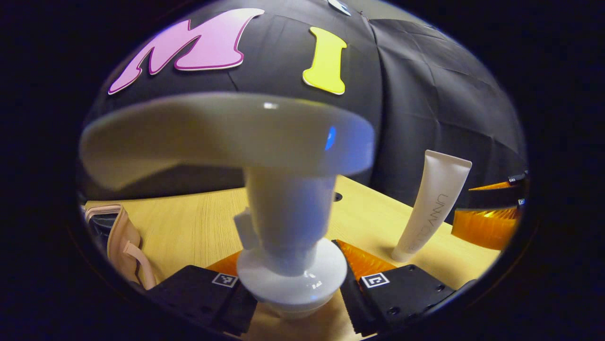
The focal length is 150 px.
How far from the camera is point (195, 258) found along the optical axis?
0.512 feet

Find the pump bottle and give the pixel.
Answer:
(288,222)

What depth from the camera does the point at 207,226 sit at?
234mm

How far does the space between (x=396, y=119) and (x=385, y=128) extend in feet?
0.237

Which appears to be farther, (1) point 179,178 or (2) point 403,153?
(2) point 403,153

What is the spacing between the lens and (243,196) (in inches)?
13.77

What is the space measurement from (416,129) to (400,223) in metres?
0.482

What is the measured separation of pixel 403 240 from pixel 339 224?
0.136 meters

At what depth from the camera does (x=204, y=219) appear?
0.814ft

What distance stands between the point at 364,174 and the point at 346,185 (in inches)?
8.77

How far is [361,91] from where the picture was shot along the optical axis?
0.461 m

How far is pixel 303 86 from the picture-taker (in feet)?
1.135

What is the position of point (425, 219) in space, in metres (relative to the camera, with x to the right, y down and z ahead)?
(0.150, 0.065, 0.140)

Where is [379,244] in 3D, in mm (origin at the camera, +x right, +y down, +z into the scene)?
(131, 144, 224)

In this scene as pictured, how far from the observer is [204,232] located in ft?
0.713

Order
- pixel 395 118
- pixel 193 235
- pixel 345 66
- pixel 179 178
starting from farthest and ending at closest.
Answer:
1. pixel 395 118
2. pixel 345 66
3. pixel 179 178
4. pixel 193 235

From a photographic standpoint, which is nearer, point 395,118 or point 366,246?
point 366,246

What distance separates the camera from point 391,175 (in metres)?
0.617
